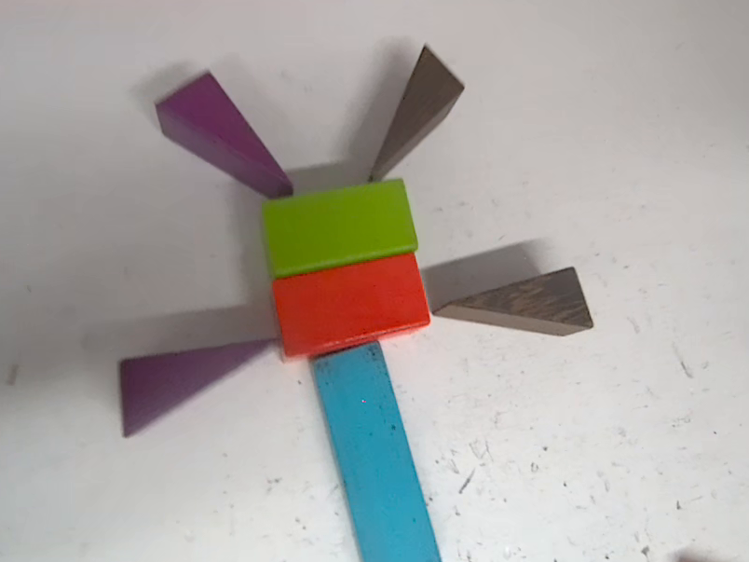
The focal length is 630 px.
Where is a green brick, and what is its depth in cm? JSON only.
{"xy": [338, 225], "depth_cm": 25.5}
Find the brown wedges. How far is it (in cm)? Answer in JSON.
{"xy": [520, 302], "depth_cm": 26.2}
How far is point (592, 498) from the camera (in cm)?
27.9
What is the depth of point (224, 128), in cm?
25.5
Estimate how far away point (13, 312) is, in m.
0.252
